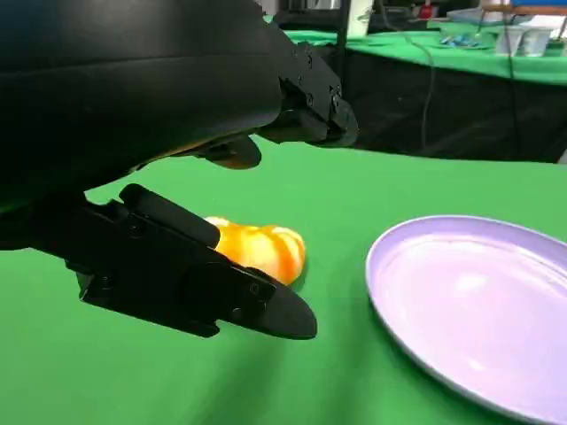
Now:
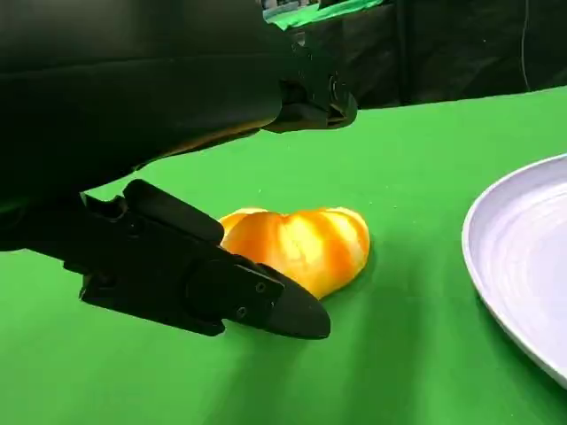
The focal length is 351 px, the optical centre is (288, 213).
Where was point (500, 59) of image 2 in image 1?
[408, 117]
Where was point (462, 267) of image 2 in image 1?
[361, 282]
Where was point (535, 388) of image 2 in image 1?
[393, 356]
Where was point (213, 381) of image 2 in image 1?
[184, 346]
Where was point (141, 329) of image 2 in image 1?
hidden
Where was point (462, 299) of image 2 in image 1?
[359, 303]
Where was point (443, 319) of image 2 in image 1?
[347, 314]
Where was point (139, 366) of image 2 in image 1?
[117, 333]
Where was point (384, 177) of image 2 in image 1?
[314, 206]
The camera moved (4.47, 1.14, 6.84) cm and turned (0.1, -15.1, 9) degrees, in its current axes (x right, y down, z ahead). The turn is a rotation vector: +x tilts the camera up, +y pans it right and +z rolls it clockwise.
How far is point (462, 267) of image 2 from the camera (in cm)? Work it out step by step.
Match in image 1: (361, 282)
Lens distortion: small
With the camera's turn undone = (361, 282) rotated by (-0.1, 15.1, -9) degrees = (477, 268)
Shift in x = 477 - 462 = 15 px
Pixels from centre = 477 - 288 = 189 px
Depth = (focal length × move right - pixels from centre × move ahead) / shift = (351 × 4.47 - 189 × 6.84) / 15 = (1568.97 - 1292.76) / 15 = 276.21 / 15 = 18.4 cm
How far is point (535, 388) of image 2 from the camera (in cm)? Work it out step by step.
Match in image 1: (393, 356)
Lens distortion: small
With the camera's turn undone = (393, 356) rotated by (-0.1, 15.1, -9) degrees = (531, 348)
Shift in y = 348 - 388 = -40 px
Pixels from centre = 348 - 213 = 135 px
Depth = (focal length × move down - pixels from centre × move ahead) / shift = (351 × 1.14 - 135 × 6.84) / (-40) = (400.14 - 923.4) / (-40) = -523.26 / (-40) = 13.1 cm
